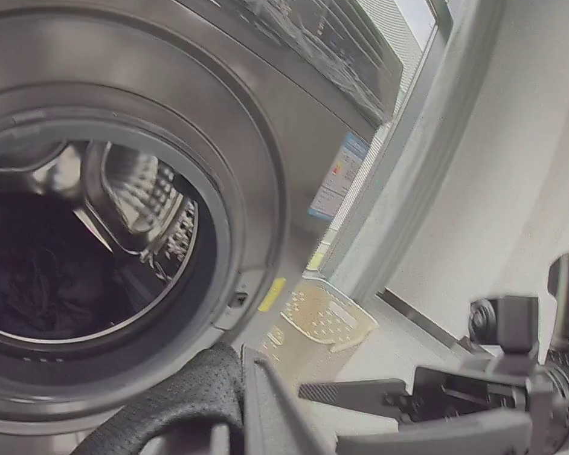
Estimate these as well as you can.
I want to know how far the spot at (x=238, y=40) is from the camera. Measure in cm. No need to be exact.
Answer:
22 cm
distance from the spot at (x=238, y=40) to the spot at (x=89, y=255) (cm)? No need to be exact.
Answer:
39 cm
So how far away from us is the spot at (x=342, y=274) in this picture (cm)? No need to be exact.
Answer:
204 cm
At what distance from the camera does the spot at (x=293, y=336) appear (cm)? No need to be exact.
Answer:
66 cm
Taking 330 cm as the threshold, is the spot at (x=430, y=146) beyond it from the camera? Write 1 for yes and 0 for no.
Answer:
0
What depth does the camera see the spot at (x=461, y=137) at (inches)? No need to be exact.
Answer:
89 in
